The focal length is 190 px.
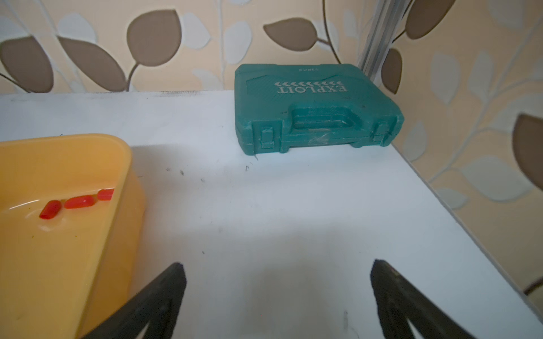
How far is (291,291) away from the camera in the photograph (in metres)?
0.17

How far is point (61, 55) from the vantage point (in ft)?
1.09

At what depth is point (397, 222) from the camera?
22.7 centimetres

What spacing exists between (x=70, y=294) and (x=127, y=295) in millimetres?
45

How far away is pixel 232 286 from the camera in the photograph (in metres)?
0.17

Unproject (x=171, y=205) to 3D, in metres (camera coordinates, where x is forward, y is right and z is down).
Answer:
(0.215, -0.118, 0.042)

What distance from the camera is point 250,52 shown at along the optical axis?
0.39 meters

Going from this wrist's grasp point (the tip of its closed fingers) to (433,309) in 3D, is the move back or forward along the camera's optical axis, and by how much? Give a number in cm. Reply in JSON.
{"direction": "back", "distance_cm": 3.7}

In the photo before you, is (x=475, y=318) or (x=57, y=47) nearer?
(x=475, y=318)

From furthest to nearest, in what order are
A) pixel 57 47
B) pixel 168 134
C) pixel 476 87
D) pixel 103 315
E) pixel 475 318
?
pixel 57 47 → pixel 168 134 → pixel 476 87 → pixel 475 318 → pixel 103 315

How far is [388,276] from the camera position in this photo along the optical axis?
0.249 ft

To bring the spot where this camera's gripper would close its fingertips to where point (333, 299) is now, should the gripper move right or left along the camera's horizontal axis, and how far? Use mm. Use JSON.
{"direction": "right", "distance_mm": 50}

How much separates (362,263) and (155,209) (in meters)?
0.23

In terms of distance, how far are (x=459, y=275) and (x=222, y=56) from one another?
18.33 inches

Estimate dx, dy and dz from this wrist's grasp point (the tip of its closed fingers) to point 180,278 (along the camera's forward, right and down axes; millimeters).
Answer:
(0, -49, 2)

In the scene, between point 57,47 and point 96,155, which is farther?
point 57,47

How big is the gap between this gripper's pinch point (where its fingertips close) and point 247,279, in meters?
0.10

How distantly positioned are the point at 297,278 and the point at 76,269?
195mm

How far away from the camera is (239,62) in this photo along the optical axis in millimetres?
395

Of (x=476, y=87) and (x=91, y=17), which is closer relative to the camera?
(x=476, y=87)

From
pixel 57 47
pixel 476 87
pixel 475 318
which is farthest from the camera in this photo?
pixel 57 47

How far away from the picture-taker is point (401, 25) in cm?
32.6

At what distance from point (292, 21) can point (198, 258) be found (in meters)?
0.40

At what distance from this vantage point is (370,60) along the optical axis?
393mm

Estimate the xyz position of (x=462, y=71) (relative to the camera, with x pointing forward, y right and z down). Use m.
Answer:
(0.243, 0.239, -0.112)

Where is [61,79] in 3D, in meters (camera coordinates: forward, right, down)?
(0.355, -0.401, -0.150)

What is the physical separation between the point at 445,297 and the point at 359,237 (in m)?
0.09
